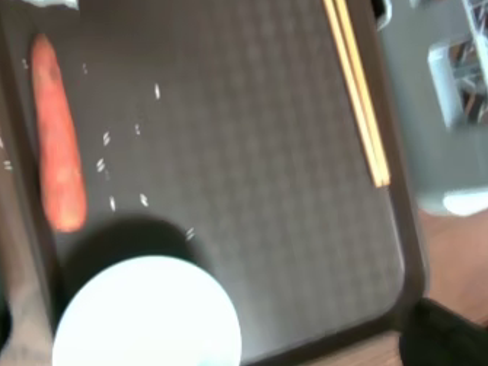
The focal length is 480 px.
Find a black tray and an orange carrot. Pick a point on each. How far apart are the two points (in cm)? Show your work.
Black tray: pixel (198, 26), depth ≈ 36.6 cm
Orange carrot: pixel (61, 175), depth ≈ 31.4 cm
Offset across the image ≈ 14.5 cm
Depth offset = 36.6 - 31.4 = 5.2 cm
Distance = sqrt(offset across the image^2 + depth offset^2) = sqrt(14.5^2 + 5.2^2) = 15.4 cm
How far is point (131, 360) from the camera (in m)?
0.339
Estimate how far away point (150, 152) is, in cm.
35.3
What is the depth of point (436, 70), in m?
0.352
